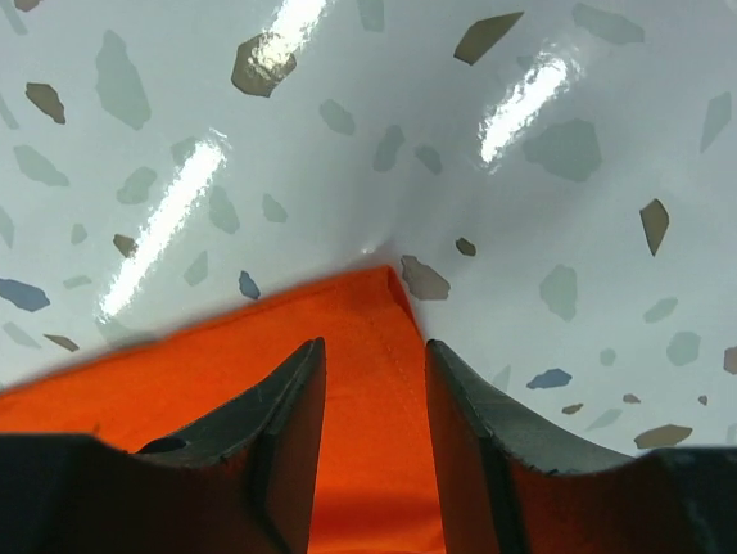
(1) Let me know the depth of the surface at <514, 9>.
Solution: 127 mm
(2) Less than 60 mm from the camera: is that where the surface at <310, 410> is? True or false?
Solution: false
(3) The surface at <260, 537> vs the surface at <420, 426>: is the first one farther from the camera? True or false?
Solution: false
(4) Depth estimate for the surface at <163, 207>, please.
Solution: 161 mm
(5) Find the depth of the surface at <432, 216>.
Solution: 156 mm
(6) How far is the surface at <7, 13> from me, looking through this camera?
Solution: 137 mm
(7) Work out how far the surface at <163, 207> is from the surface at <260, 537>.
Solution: 118 mm
